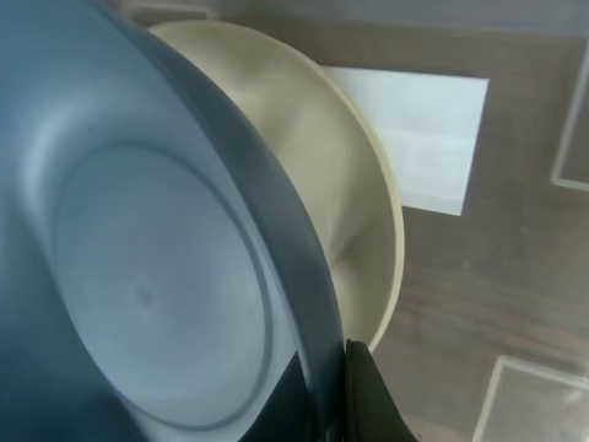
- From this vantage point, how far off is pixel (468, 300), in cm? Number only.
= 22.0
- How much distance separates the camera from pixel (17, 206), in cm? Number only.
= 16.1
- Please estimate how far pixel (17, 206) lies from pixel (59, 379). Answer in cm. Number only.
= 7.3
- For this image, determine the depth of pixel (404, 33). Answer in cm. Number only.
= 20.5
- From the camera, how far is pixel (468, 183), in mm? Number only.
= 207
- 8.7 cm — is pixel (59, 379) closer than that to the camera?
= No
